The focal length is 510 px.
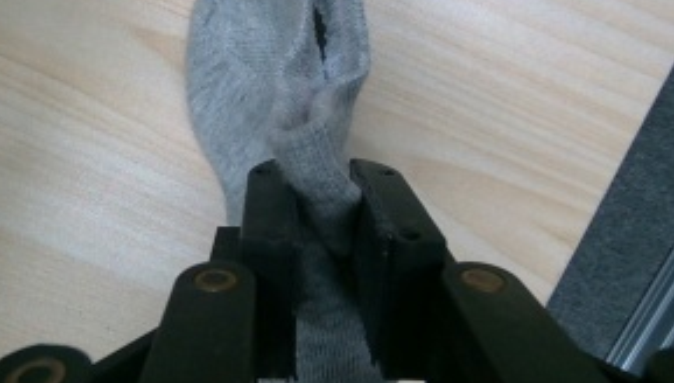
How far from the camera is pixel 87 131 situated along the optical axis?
14.0cm

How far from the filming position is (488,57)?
0.491 ft

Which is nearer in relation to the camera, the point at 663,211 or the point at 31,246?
the point at 31,246

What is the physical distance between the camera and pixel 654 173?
94.5 cm

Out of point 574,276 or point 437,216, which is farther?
point 574,276

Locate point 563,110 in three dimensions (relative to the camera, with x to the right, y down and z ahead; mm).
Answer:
(65, -24, 156)

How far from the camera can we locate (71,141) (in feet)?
0.46

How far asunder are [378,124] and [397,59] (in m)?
0.02

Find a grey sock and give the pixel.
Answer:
[278, 66]

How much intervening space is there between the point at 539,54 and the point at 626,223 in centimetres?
93.0

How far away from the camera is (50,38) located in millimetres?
134

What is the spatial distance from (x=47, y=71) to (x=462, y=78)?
0.12 meters

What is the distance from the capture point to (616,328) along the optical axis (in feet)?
3.29

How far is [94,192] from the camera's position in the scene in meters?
0.14

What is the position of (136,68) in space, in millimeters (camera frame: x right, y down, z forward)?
(-58, -35, 138)

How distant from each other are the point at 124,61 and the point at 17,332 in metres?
0.09

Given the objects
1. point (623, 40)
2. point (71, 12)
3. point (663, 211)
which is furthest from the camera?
point (663, 211)

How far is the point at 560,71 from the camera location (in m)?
0.15
